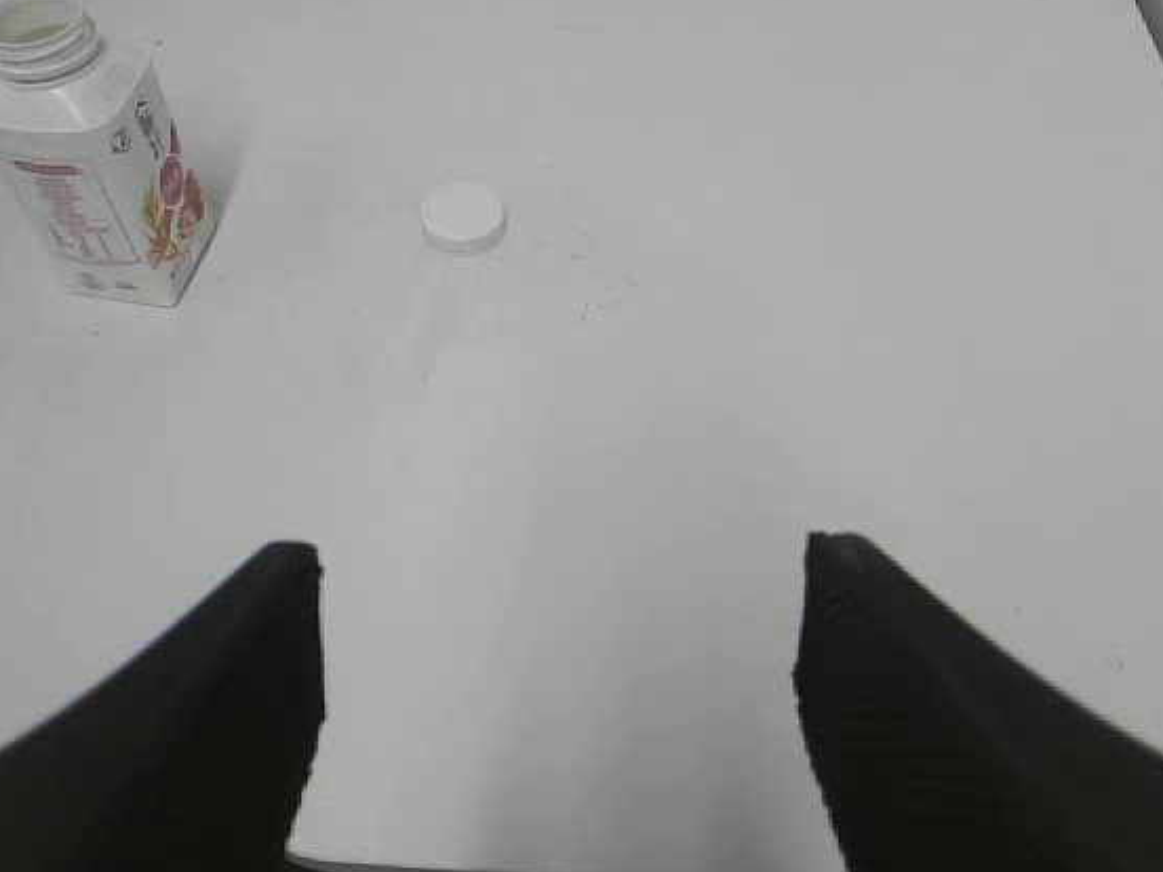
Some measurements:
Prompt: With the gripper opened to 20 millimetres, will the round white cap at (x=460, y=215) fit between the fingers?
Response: nope

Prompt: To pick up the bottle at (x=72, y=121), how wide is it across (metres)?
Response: 0.065

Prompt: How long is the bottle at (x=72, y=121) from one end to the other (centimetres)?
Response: 12.9

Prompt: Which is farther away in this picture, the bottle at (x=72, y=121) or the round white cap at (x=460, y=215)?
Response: round white cap

